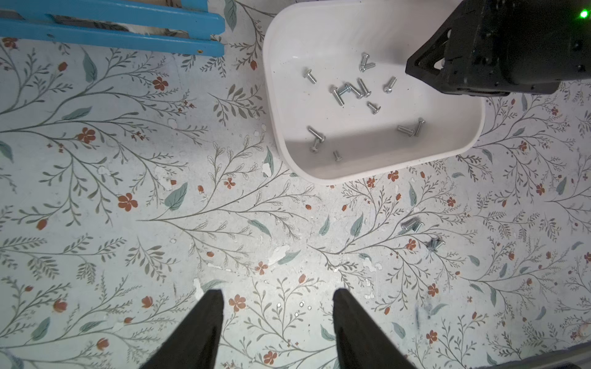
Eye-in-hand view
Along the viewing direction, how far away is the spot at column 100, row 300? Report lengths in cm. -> 21.9 cm
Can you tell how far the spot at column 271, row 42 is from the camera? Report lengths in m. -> 0.201 m
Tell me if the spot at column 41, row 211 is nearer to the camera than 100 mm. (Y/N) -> N
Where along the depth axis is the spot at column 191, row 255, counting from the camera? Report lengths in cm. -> 23.7 cm
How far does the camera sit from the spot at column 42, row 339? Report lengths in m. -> 0.209 m
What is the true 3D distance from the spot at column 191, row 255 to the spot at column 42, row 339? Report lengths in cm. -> 16.1 cm
